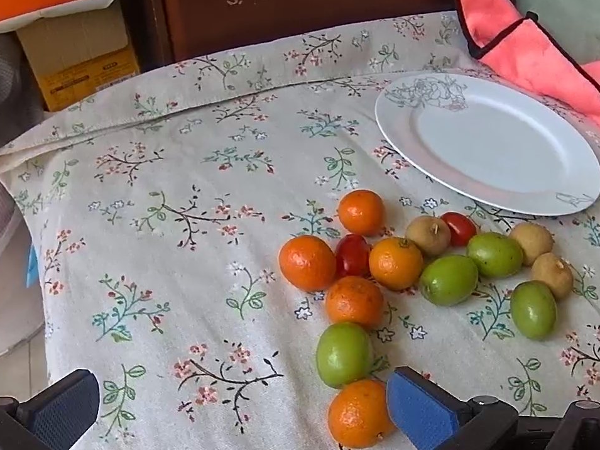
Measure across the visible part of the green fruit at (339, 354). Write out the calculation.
Physical size: about 2.8 cm
Opposite edges: (315, 358), (372, 351)
Size in pixels = sqrt((372 - 315)^2 + (358 - 351)^2) = 57 px
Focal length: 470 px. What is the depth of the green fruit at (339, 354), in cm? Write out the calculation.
Depth = focal length * physical size / size in pixels = 470 * 2.8 / 57 = 23.1 cm
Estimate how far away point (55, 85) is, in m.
0.520
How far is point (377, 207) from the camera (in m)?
0.282
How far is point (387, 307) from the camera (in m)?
0.259
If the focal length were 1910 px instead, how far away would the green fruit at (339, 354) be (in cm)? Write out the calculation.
Depth = focal length * physical size / size in pixels = 1910 * 2.8 / 57 = 93.8 cm
